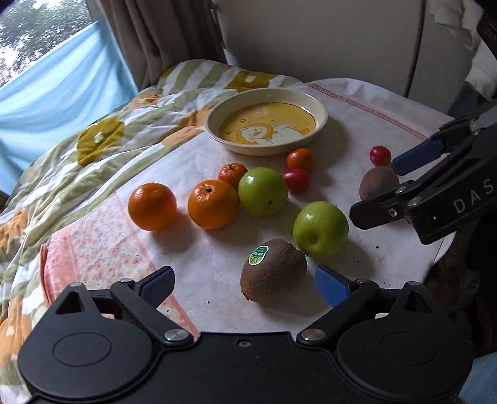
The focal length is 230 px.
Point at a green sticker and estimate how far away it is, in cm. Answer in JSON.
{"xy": [257, 255], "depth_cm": 19.8}
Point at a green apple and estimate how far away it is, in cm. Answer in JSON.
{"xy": [263, 190], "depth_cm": 23.3}
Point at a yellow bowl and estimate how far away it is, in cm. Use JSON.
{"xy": [259, 96], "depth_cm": 40.9}
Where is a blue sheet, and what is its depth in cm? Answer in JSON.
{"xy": [83, 77], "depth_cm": 96.3}
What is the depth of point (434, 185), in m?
0.074
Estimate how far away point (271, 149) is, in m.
0.291
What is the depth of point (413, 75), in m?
0.481
